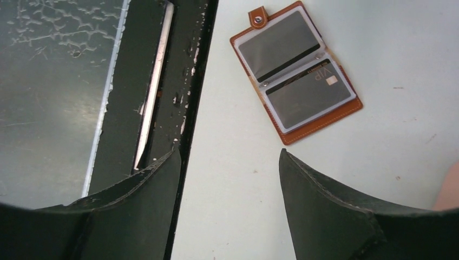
Prompt: Right or left: which way to slide the gripper toward the black VIP card located at <314, 91>? Tell me briefly.
Response: Right, as far as I can tell.

Prompt: Is the gripper going to be short of the black VIP card located at <314, 91> even after moving 6 centimeters in the direction it points?
Response: yes

